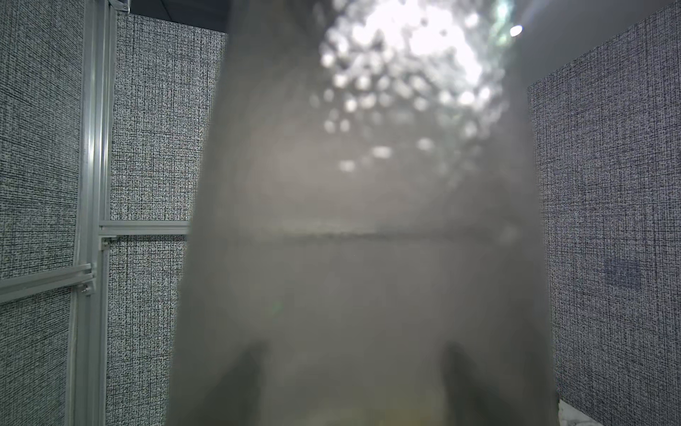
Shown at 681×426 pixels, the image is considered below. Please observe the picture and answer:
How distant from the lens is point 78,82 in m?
0.50

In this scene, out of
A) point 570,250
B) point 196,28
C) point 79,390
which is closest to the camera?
point 79,390

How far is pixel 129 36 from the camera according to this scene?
535 mm

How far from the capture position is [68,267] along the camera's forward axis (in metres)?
0.47

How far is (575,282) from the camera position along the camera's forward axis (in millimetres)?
661

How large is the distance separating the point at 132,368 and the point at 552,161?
3.984 ft

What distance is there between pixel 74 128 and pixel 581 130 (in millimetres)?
1232

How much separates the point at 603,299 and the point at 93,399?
3.930 ft

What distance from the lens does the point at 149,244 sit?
1.753ft

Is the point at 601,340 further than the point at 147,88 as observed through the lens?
Yes

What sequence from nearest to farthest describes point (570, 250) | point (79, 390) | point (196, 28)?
point (79, 390)
point (196, 28)
point (570, 250)

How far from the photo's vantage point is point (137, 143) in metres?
0.53

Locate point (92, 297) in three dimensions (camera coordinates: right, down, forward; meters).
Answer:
(-0.534, 0.158, 0.495)

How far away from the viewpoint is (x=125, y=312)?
0.52 meters

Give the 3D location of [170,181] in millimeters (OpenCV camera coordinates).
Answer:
(-409, -76, 550)

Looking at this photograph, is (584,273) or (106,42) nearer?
(106,42)

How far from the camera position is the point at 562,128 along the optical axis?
70.2 centimetres

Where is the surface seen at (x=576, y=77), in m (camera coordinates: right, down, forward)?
(0.652, -0.371, 0.671)

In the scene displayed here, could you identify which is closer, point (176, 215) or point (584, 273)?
point (176, 215)

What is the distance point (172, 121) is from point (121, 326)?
0.44m

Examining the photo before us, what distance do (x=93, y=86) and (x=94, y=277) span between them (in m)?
0.38

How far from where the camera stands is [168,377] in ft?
1.76

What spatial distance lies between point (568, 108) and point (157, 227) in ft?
3.71
